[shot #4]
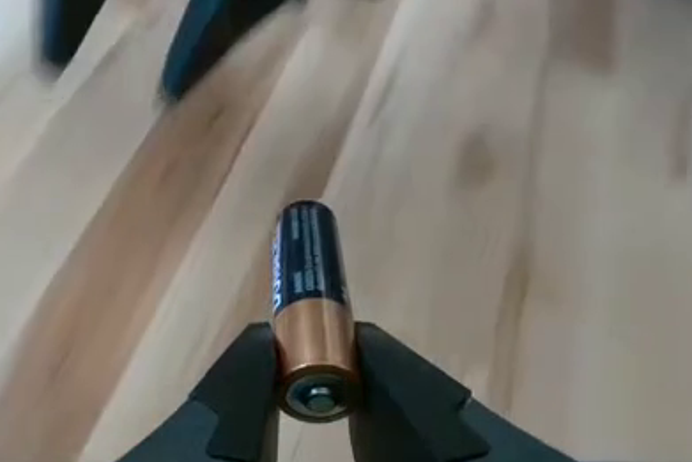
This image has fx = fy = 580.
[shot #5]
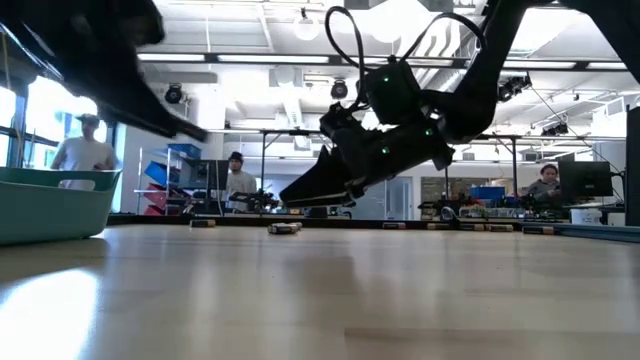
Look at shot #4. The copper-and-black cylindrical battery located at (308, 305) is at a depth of 10 centimetres.
